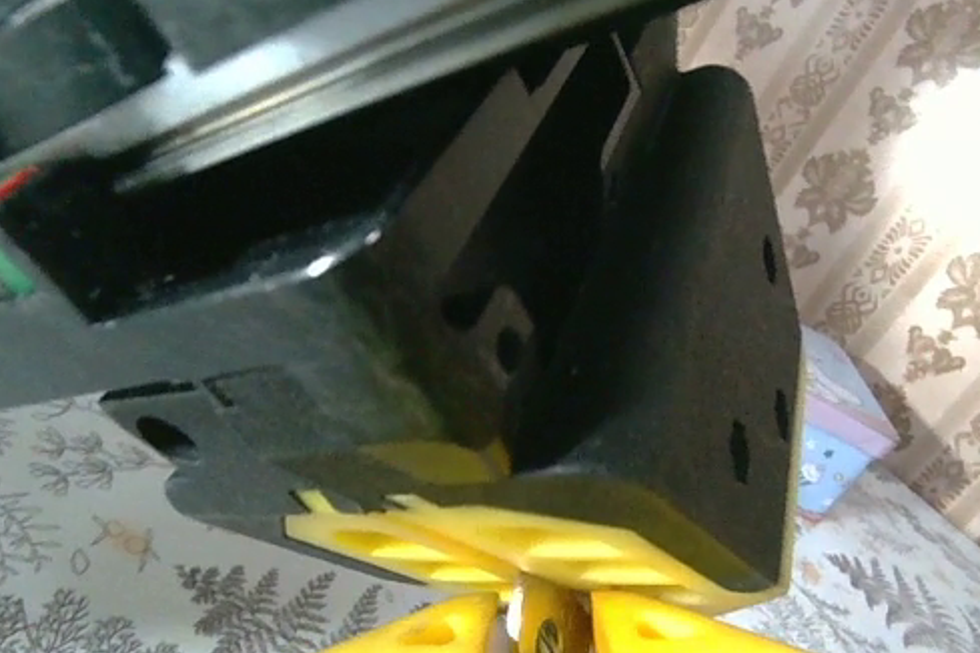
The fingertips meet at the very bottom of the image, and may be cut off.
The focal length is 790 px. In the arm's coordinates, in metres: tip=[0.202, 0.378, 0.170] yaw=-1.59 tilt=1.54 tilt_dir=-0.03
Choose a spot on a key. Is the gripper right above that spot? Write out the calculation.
Key: pixel (544, 625)
Where the gripper would land: (544, 629)
Gap right in the picture ≈ -0.003 m
Gap up in the picture ≈ -0.005 m
Picture right, in the arm's axes = (cos(yaw), sin(yaw)) = (cos(-1.59), sin(-1.59)) = (-0.019, -1.000)
Picture up, in the arm's axes = (-sin(yaw), cos(yaw)) = (1.000, -0.019)
Move = gap right * picture right + gap up * picture up = -0.003 * (-0.019, -1.000) + (-0.005) * (1.000, -0.019) = (-0.005, 0.003) m
New position = tip + move = (0.202, 0.378) + (-0.005, 0.003) = (0.197, 0.381) m
Length of the move = sqrt((-0.005)^2 + 0.003^2) = 0.006 m
Lined up (within 0.02 m)? 0.006 < 0.02, so yes
